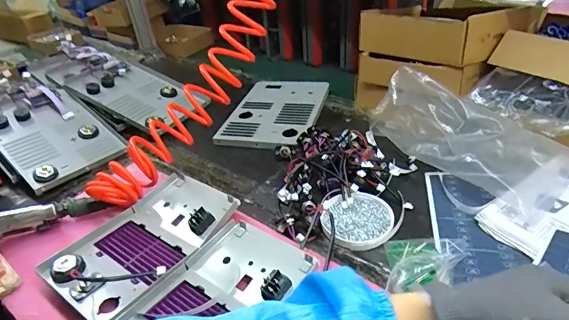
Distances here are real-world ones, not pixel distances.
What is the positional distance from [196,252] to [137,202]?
0.537 ft

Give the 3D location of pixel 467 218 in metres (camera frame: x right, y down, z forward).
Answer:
(0.251, 0.080, 0.537)

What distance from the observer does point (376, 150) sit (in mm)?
659

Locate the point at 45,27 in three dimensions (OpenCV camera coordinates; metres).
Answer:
(-1.131, -0.628, 1.858)

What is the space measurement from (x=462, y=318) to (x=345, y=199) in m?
0.320

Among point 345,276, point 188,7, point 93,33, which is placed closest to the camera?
point 345,276

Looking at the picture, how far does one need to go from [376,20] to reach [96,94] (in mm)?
642

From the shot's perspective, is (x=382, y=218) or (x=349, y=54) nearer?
(x=382, y=218)

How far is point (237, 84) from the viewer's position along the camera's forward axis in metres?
0.666

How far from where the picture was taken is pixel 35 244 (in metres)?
0.608

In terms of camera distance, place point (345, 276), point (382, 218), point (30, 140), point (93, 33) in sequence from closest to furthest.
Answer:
point (345, 276), point (382, 218), point (30, 140), point (93, 33)

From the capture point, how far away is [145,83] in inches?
39.33

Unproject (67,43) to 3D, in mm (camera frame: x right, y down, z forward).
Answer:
(-617, -331, 1111)

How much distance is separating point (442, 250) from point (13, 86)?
0.984 meters

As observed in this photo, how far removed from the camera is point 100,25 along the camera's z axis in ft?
5.752

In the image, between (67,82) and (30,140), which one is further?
(67,82)

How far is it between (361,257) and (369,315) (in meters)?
0.244

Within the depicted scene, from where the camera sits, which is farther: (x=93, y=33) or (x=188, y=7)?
(x=93, y=33)

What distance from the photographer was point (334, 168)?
0.650m

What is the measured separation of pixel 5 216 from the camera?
57.7 cm

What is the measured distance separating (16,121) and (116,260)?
0.514m

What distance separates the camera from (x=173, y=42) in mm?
1393

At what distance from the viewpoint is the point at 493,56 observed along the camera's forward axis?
0.680 meters
